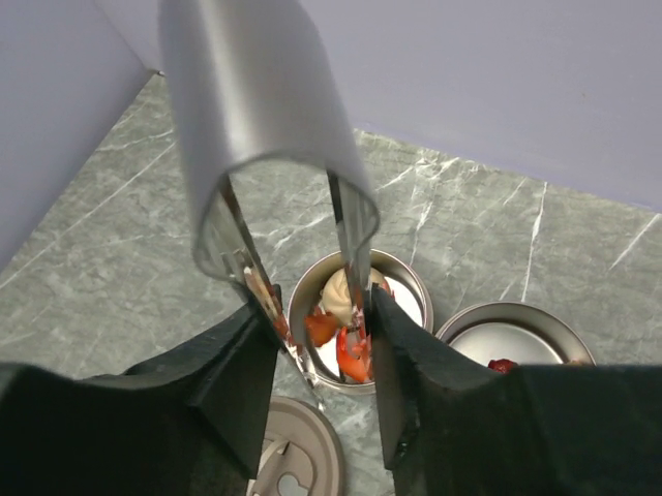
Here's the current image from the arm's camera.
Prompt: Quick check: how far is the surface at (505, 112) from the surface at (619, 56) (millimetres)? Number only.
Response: 92

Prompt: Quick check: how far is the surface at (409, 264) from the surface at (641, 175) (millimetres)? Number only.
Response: 200

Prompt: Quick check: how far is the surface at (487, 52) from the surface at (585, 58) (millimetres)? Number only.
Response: 66

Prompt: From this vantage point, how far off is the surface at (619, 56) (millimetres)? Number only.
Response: 256

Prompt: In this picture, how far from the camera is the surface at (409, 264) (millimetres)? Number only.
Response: 376

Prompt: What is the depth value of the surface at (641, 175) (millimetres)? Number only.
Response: 323

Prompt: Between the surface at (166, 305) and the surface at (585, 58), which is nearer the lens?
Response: surface at (585, 58)

